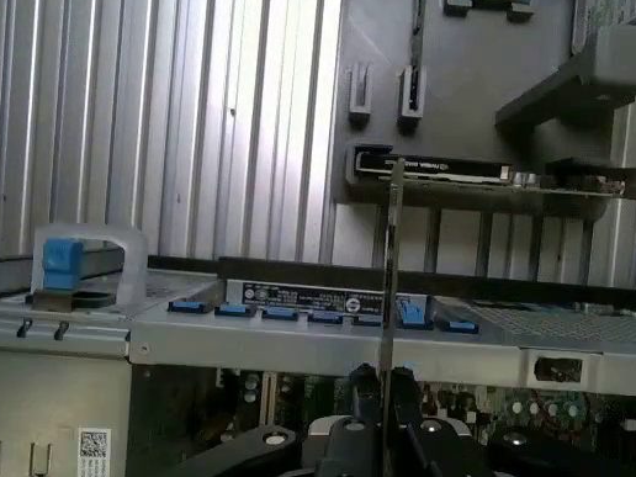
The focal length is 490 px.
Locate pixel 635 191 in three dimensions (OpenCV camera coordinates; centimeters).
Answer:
(18.0, -2.7, 26.5)

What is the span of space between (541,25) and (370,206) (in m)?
0.181

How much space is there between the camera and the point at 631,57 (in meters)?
0.212

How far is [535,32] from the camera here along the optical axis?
1.133 ft

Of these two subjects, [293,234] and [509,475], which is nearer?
[509,475]

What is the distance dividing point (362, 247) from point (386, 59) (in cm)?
13.6

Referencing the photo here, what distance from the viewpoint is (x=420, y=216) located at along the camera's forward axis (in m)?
0.364

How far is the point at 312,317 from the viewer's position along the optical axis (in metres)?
0.216

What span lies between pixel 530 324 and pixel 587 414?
15.4 cm

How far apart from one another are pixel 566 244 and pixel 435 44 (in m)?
0.179

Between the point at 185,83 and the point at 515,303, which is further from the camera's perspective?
the point at 185,83

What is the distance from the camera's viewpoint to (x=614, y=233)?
0.357 metres

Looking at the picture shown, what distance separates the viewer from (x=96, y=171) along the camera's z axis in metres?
0.359

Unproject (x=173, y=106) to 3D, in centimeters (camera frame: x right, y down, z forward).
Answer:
(-10.5, -9.6, 35.9)

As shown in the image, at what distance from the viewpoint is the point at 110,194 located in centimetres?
36.1

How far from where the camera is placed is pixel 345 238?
36.2 cm

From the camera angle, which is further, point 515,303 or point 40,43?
point 40,43

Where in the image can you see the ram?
(391,256)
